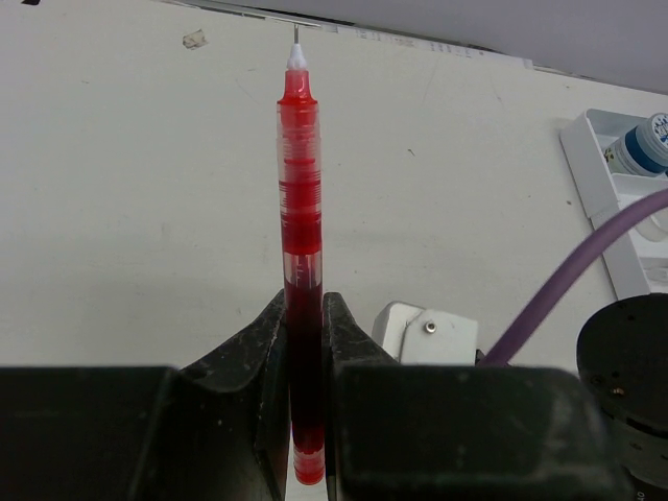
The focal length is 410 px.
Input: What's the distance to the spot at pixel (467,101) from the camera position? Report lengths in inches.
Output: That's 20.2 in.
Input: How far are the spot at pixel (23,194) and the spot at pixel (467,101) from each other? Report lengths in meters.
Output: Just about 0.485 m.
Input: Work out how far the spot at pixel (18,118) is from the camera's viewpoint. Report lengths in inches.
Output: 14.2 in.
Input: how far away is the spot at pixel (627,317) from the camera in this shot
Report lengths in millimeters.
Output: Roughly 162 mm from the viewpoint.
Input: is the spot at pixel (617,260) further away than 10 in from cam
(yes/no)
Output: yes
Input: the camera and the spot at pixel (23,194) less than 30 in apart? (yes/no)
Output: yes
